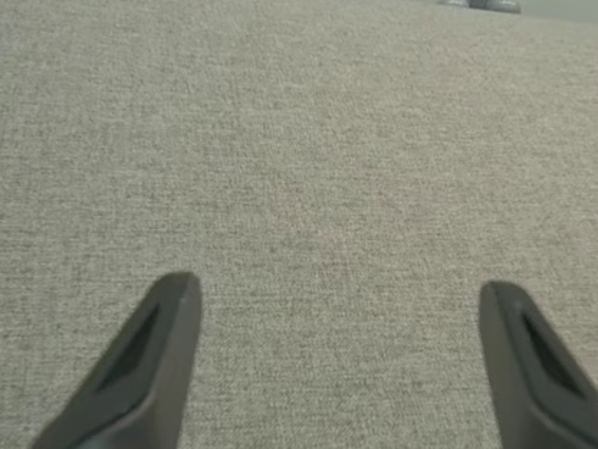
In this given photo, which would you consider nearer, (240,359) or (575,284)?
(240,359)

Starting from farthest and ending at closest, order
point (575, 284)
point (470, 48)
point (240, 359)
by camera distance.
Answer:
point (470, 48)
point (575, 284)
point (240, 359)

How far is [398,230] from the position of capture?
236 mm

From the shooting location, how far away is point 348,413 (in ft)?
0.600

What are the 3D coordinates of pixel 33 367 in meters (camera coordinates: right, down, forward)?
(-0.067, 0.036, 0.176)

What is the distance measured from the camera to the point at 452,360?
20.1 cm

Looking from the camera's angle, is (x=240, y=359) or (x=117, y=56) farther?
(x=117, y=56)

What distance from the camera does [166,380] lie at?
0.292ft

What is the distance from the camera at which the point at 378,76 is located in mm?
304

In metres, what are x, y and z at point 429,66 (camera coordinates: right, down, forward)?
(0.059, -0.071, 0.320)

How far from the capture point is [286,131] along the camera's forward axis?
0.264 m

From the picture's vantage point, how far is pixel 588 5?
670 mm

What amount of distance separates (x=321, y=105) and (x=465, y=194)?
0.068 m

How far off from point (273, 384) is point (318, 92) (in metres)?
0.141

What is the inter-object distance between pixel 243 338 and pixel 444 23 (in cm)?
23.1

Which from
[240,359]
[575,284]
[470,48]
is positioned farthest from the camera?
[470,48]

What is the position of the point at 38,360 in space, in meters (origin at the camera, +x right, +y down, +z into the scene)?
(-0.067, 0.035, 0.178)

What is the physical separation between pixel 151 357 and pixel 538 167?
221 mm

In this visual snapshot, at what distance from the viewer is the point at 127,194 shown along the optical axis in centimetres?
22.6

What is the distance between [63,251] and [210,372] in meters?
0.059

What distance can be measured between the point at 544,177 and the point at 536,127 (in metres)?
0.036

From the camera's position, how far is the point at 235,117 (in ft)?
0.870
